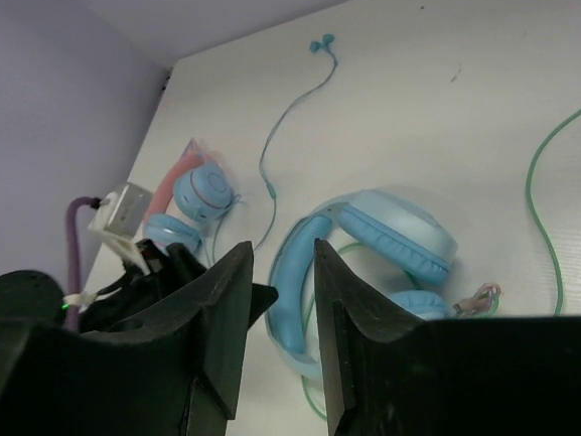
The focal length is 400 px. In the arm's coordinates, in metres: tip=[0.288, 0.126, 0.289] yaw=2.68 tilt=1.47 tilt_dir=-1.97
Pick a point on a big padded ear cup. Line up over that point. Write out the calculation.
Big padded ear cup: at (201, 191)
Spot straight below the gripper: (475, 361)
Error right in the picture ≈ -0.284 m
Error up in the picture ≈ 0.241 m
Picture right, in the arm's axes = (cos(yaw), sin(yaw)) = (cos(2.68), sin(2.68)) = (-0.895, 0.445)
Picture up, in the arm's axes = (-sin(yaw), cos(yaw)) = (-0.445, -0.895)
Move = error right × picture right + error up × picture up = -0.284 × (-0.895, 0.445) + 0.241 × (-0.445, -0.895) = (0.147, -0.342) m
Target = tip + move = (0.288, 0.126) + (0.147, -0.342) = (0.435, -0.216) m
Distance to move = √(0.147² + (-0.342)²) = 0.372 m
Lined up already (within 0.02 m)? 0.372 ≥ 0.02, so no
